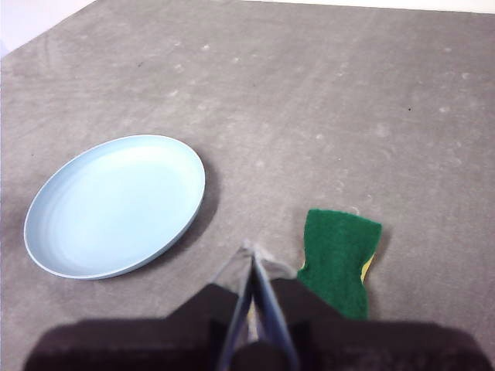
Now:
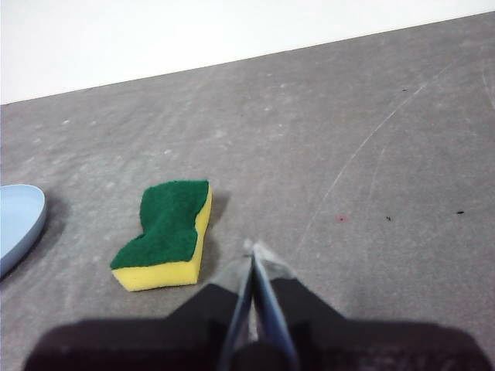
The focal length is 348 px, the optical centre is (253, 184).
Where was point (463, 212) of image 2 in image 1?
out of view
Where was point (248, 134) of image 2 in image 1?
[417, 145]
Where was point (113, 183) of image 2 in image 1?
[262, 162]
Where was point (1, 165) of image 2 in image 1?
[146, 90]
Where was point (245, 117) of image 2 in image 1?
[414, 115]
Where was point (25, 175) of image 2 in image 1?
[171, 114]
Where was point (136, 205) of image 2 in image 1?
[288, 205]
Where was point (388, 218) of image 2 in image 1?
out of view
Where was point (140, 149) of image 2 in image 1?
[289, 122]
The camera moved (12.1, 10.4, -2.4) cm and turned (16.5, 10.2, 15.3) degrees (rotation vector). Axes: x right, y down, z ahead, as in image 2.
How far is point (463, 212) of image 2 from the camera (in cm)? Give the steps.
In image 1: out of view, so can't triangulate
Depth ≈ 27.4 cm
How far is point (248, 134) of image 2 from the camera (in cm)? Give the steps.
In image 1: (417, 145)
Lens distortion: small
With the camera's turn undone = (417, 145) rotated by (-16.5, -10.2, -15.3) degrees = (344, 213)
Shift in x = 344 - 248 = 96 px
Pixels from centre = 344 - 253 = 91 px
Depth = (focal length × move right - pixels from centre × move ahead) / shift = (348 × 12.1 - 91 × (-2.4)) / 96 = (4210.8 - (-218.4)) / 96 = 4429.2 / 96 = 46.1 cm
